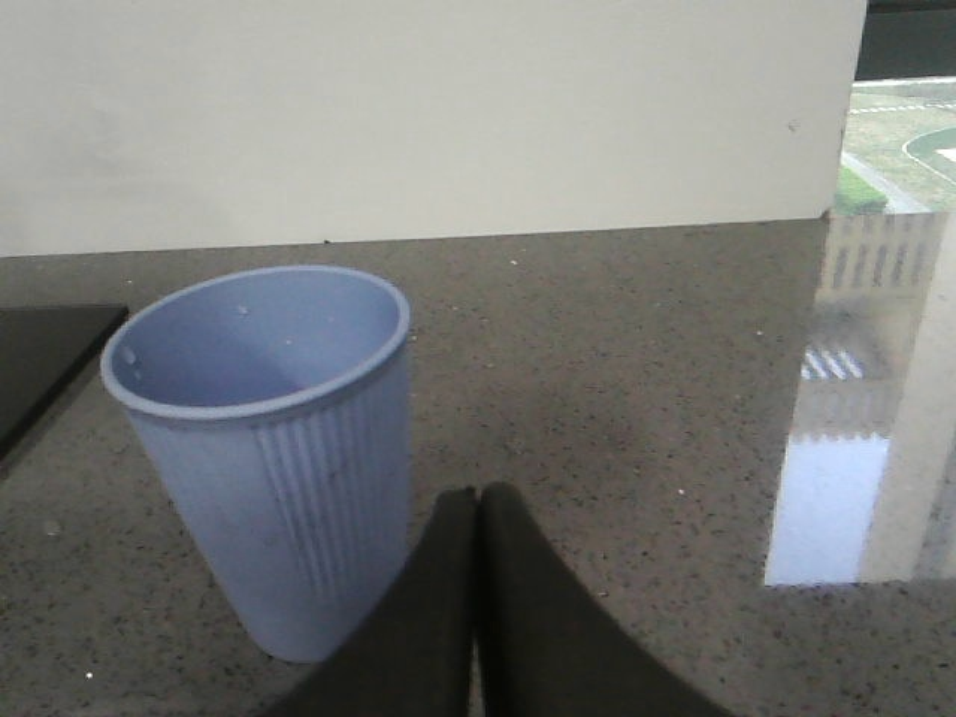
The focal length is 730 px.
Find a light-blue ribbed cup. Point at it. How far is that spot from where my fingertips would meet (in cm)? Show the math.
Where the fingertips would meet: pixel (488, 541), depth ≈ 11.7 cm
Light-blue ribbed cup: pixel (260, 381), depth ≈ 24.5 cm
Ahead = object depth - fingertip depth = 24.5 - 11.7 = 12.8 cm
Right of the fingertips ≈ -7.5 cm
Down from the fingertips ≈ -1.9 cm
Straight-line distance = sqrt(ahead^2 + right^2 + down^2) = sqrt(12.8^2 + (-7.5)^2 + (-1.9)^2) = 15.0 cm
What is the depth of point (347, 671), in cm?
6.8
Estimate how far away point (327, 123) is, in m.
0.499
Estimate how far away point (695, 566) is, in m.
0.259
